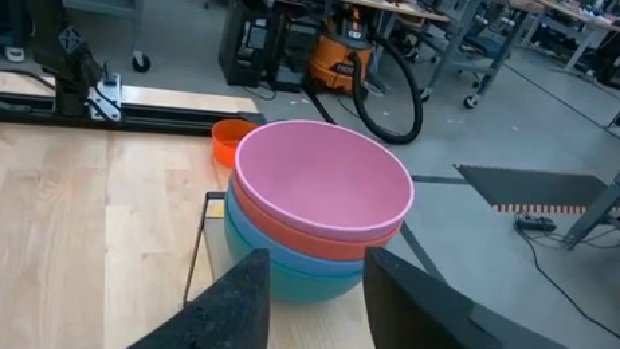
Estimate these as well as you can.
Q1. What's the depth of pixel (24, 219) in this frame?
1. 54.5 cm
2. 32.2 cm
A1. 1

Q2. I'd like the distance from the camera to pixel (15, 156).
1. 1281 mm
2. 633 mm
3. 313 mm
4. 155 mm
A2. 2

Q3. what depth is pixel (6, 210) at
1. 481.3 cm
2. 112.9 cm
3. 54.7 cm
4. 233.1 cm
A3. 3

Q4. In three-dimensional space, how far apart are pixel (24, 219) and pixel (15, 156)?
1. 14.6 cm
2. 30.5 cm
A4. 1

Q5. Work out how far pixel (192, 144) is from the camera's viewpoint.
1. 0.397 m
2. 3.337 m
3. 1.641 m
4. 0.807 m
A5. 4

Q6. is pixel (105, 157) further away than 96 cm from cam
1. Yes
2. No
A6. 2

